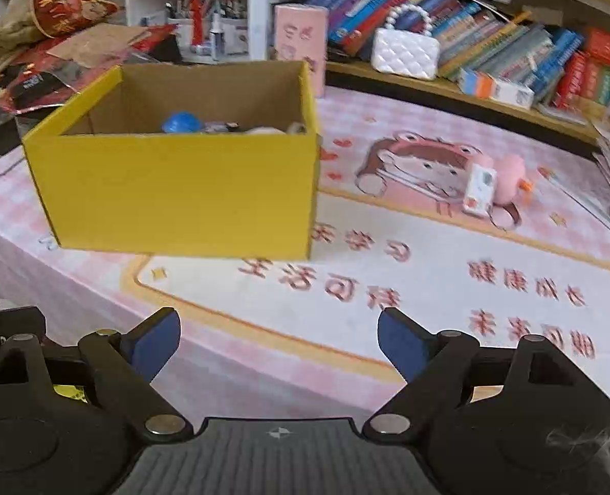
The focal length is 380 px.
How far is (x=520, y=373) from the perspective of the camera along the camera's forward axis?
70 mm

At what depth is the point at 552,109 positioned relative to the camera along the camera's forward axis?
0.619 m

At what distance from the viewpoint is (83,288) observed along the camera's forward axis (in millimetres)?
288

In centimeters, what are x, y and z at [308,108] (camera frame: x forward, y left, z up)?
(31.0, -0.4, 11.8)

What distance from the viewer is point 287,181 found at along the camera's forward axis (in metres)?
0.275

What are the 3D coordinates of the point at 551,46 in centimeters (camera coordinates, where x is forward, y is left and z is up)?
(56.6, -50.2, 38.4)

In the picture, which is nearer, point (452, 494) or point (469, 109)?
point (452, 494)

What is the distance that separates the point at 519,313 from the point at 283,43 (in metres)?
0.532

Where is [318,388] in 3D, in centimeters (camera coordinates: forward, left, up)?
(24.3, -1.0, -9.4)

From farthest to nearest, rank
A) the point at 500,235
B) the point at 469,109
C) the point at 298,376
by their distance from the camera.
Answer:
the point at 469,109
the point at 500,235
the point at 298,376

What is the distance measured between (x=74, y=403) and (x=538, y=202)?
0.532 m

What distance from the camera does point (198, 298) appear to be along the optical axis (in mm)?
291

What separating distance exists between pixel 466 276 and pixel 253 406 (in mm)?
217

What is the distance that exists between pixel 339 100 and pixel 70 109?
46.2cm

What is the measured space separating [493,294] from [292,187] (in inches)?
8.01

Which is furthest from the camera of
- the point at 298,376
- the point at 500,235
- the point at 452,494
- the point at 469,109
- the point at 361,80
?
the point at 361,80

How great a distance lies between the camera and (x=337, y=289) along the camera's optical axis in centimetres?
31.1

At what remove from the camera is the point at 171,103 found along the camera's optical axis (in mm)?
432

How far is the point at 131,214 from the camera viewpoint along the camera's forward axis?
0.949 ft

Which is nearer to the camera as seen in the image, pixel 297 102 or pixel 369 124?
pixel 297 102

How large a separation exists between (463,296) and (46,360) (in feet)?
1.022

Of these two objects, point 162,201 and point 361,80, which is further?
point 361,80

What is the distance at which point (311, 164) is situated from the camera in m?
0.267
